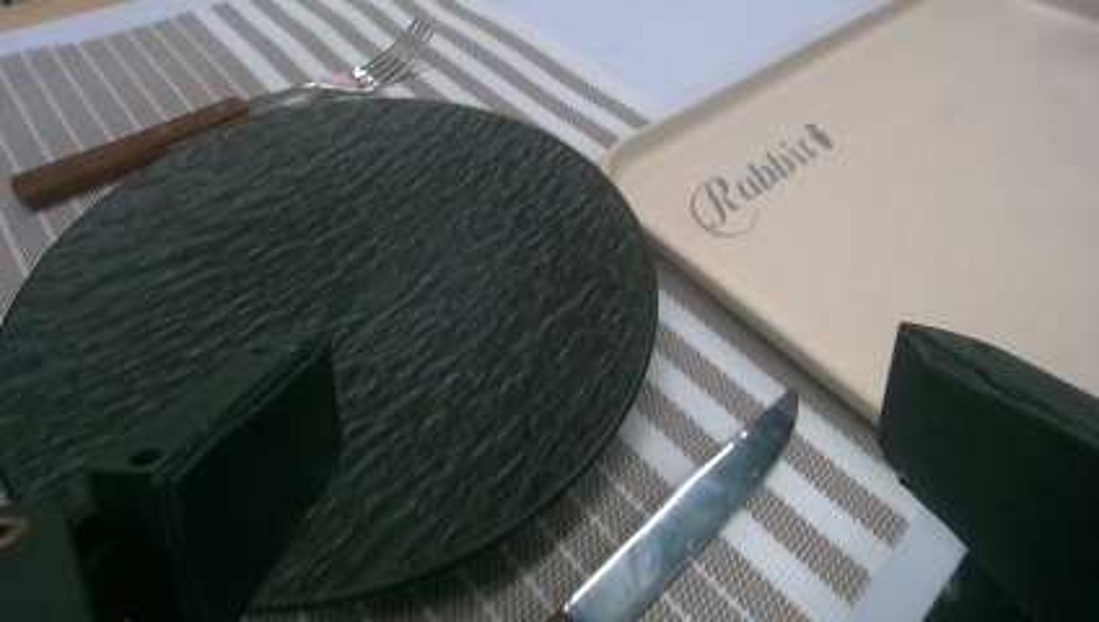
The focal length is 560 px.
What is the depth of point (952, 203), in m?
0.254
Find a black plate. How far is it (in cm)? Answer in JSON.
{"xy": [405, 226], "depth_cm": 22.4}
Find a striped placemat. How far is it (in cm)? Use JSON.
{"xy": [789, 566], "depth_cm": 16.0}
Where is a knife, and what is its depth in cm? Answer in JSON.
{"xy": [638, 571], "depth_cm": 15.8}
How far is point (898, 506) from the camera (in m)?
0.171
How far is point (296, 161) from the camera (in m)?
0.237
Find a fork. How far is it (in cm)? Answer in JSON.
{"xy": [94, 167], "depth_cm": 24.2}
